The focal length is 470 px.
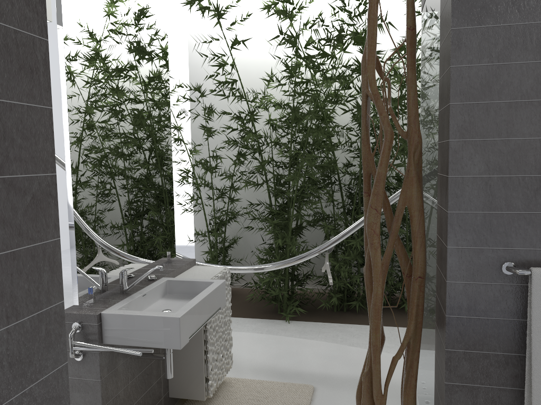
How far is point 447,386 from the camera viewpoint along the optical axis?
181 centimetres

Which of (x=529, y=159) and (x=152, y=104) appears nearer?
(x=529, y=159)

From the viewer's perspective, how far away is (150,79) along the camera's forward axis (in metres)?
2.89

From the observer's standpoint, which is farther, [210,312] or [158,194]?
[158,194]

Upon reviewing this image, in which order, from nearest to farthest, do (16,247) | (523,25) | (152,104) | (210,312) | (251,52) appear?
(16,247) → (523,25) → (210,312) → (152,104) → (251,52)

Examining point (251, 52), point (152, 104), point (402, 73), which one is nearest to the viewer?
point (152, 104)

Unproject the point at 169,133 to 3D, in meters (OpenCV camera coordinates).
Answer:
(-0.68, -0.47, 3.16)

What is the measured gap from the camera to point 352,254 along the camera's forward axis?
16.5ft

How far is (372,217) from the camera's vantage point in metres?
1.90

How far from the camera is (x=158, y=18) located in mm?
2988

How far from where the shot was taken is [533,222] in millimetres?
1691

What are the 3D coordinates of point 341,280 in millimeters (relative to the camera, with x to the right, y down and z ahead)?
(804, 888, 5300)

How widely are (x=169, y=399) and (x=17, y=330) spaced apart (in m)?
2.25

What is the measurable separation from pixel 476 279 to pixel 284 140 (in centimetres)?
445

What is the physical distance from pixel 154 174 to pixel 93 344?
119 centimetres

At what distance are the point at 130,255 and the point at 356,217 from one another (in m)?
2.88

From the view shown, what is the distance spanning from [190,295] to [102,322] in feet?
2.05

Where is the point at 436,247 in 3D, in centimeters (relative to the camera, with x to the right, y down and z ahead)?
(74, 20, 210)

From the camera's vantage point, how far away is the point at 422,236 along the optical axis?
1883 millimetres

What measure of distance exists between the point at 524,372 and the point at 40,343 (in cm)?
166

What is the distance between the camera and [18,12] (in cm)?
86

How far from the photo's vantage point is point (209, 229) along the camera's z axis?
6362 mm

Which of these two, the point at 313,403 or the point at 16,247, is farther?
the point at 313,403
